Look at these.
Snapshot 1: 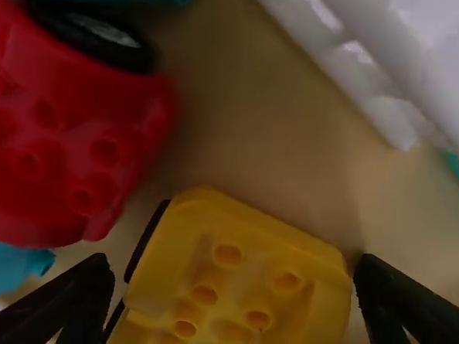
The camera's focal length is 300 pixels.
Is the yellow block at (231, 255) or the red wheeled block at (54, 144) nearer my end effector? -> The yellow block
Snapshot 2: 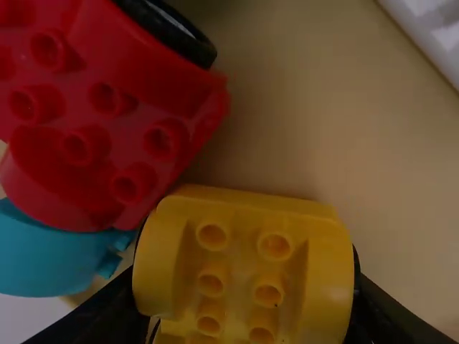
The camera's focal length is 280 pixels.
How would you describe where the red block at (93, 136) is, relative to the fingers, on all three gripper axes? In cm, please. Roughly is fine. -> Left: 4 cm, up: 5 cm and back: 0 cm
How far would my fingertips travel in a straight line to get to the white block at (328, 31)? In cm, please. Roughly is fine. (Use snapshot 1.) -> ~7 cm
